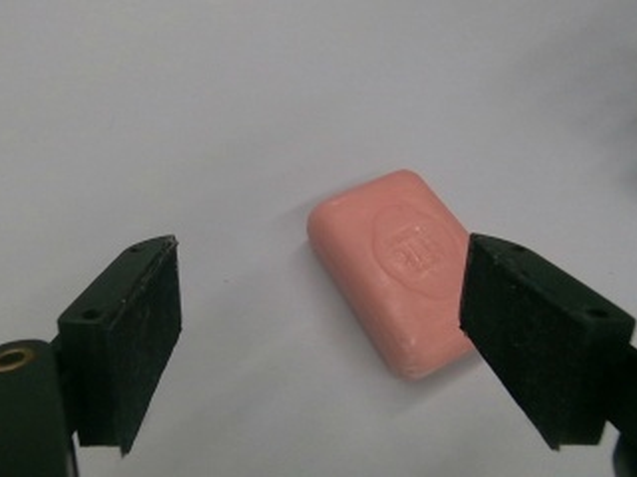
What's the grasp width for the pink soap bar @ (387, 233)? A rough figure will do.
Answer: about 54mm
